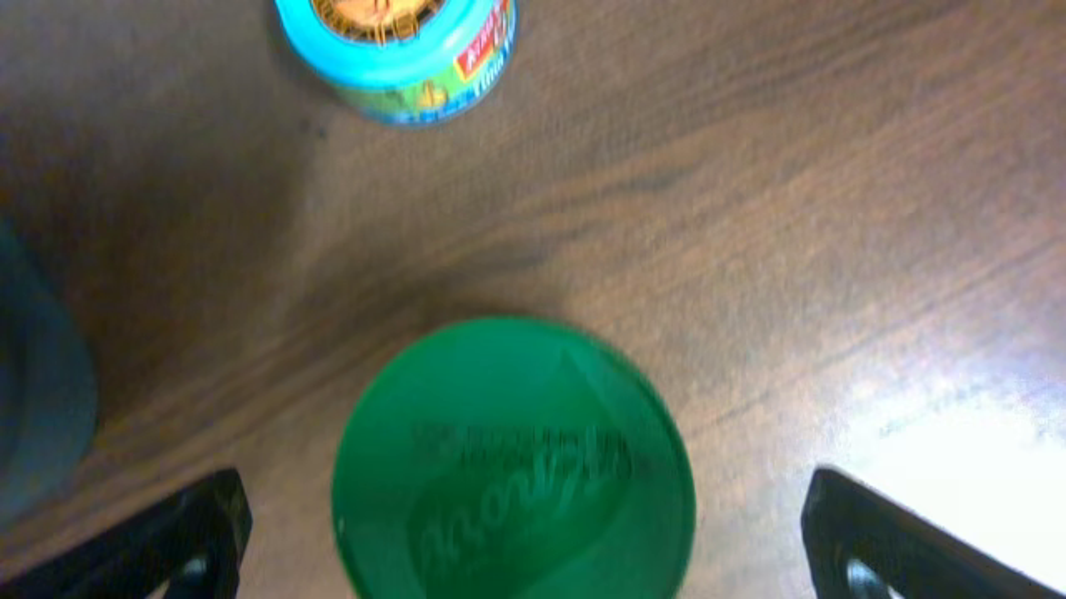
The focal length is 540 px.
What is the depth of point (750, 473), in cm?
16.9
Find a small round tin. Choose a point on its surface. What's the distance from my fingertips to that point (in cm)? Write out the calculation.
Where the fingertips would meet: pixel (526, 496), depth ≈ 9.5 cm
Small round tin: pixel (412, 55), depth ≈ 16.2 cm
Ahead = object depth - fingertip depth = 16.2 - 9.5 = 6.7 cm
Right of the fingertips ≈ -3.5 cm
Down from the fingertips ≈ -10.8 cm
Straight-line distance = sqrt(ahead^2 + right^2 + down^2) = sqrt(6.7^2 + (-3.5)^2 + (-10.8)^2) = 13.2 cm
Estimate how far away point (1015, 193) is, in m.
0.165
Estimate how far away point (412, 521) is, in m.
0.097
